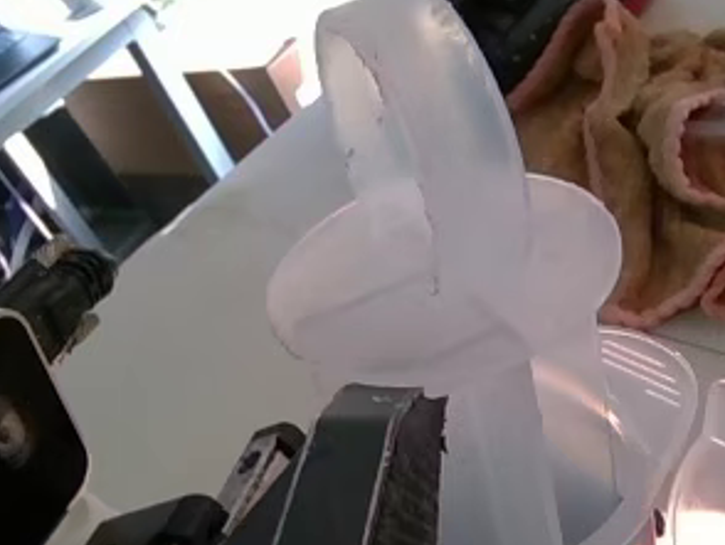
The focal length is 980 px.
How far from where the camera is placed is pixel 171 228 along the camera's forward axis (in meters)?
0.73

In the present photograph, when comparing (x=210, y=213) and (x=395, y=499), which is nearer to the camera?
(x=395, y=499)

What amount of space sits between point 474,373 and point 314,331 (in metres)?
0.02

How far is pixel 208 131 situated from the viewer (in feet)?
5.40

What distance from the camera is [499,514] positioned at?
4.51 inches

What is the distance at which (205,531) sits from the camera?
0.17 metres

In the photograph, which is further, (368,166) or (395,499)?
(368,166)

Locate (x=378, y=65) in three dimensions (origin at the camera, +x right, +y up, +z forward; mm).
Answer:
(2, 21, 100)

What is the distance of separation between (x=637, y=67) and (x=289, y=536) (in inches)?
20.64

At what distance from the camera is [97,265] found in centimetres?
20.7

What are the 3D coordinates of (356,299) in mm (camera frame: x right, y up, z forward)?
(0, -3, 111)

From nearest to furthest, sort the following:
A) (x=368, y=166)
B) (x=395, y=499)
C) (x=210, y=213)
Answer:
(x=395, y=499)
(x=368, y=166)
(x=210, y=213)

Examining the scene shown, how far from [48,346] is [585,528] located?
0.376 feet

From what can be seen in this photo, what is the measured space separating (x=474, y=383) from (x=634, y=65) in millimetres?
485

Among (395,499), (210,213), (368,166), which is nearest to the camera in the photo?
(395,499)

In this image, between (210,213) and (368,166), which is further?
(210,213)

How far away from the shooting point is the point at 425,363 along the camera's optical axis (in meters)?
0.11

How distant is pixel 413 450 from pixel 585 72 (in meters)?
0.54

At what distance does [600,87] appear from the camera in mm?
587

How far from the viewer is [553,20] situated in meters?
0.61

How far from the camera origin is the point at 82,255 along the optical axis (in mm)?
207

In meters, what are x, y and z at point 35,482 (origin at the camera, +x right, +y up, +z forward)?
(-0.053, -0.034, 0.163)

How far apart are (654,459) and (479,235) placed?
3.1 cm
